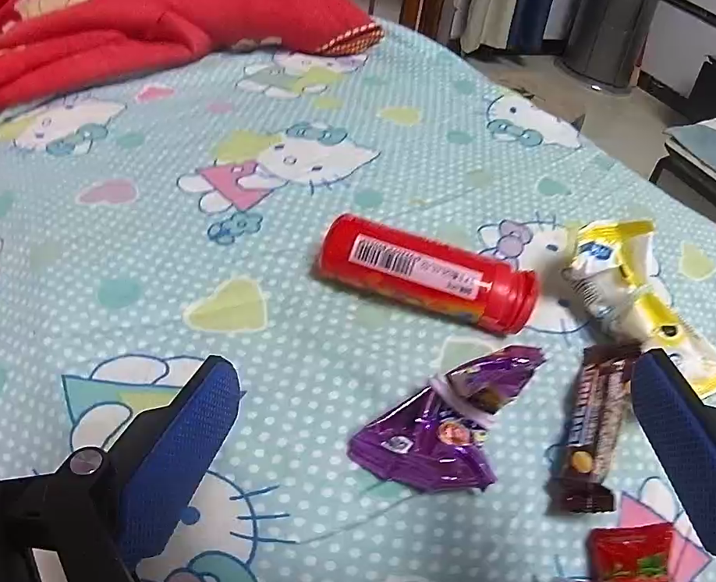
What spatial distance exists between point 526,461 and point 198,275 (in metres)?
0.163

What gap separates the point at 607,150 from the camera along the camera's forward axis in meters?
1.552

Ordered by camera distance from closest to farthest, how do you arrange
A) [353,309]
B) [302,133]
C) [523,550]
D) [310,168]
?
[523,550] < [353,309] < [310,168] < [302,133]

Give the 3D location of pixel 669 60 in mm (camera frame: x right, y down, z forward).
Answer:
(1575, -1158, 1869)

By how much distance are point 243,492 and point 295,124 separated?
252 millimetres

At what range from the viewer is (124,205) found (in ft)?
0.803

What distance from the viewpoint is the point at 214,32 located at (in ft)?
1.215

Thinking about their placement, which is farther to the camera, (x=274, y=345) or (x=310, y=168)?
(x=310, y=168)

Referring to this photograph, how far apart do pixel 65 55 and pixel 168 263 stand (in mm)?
243

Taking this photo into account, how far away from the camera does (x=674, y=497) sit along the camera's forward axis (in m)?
0.151

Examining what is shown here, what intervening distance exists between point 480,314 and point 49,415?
185 millimetres

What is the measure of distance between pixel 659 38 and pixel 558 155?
2361 millimetres

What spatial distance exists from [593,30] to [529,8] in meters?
0.386

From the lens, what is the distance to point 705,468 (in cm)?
6.7

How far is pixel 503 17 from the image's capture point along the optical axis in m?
1.733

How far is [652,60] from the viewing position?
195.2cm

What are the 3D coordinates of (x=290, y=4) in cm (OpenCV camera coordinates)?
(-6.8, -24.9, 36.9)

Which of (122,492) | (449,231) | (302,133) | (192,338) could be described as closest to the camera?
(122,492)

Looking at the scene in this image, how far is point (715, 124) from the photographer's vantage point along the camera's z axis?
827 mm

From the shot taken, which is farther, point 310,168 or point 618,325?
point 310,168

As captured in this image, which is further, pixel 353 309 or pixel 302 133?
pixel 302 133

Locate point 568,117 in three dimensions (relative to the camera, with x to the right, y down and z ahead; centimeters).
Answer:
(56.2, -46.4, 114.7)

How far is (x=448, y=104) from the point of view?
368mm
